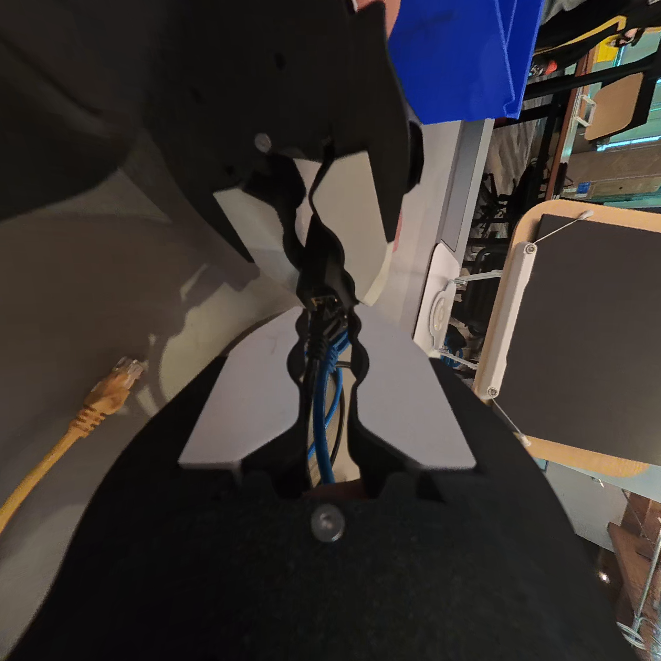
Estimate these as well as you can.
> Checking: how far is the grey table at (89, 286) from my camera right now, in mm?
133 millimetres.
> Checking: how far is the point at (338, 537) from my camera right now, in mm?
48 millimetres.
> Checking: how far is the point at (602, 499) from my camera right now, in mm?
4930 millimetres.
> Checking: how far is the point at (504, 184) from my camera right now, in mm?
3611 millimetres.
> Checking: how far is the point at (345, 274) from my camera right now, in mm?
147 millimetres.
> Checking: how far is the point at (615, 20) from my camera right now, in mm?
801 millimetres.
